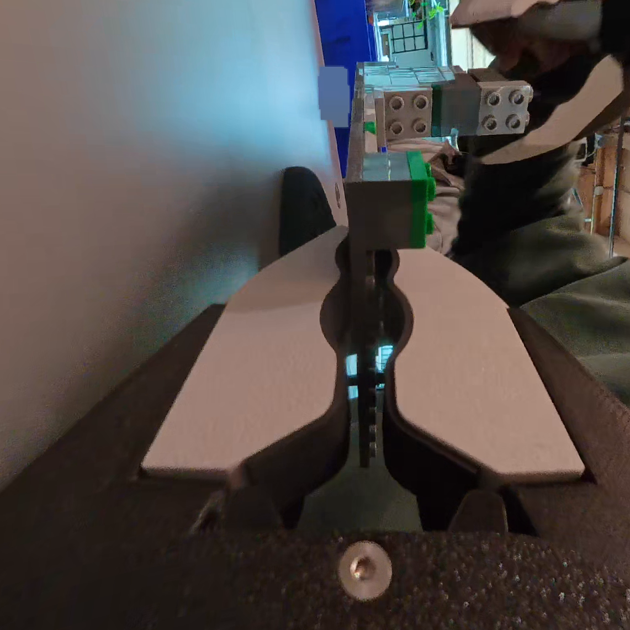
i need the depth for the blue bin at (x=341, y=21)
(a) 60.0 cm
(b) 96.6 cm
(a)
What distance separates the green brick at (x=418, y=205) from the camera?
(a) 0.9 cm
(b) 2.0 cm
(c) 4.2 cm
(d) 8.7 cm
(d)
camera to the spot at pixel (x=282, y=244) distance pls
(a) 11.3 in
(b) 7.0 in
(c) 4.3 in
(a)
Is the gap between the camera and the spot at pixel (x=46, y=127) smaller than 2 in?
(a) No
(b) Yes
(a)
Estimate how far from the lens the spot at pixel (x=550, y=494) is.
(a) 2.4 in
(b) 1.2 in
(a)
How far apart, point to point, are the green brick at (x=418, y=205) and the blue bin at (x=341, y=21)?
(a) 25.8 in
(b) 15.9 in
(a)
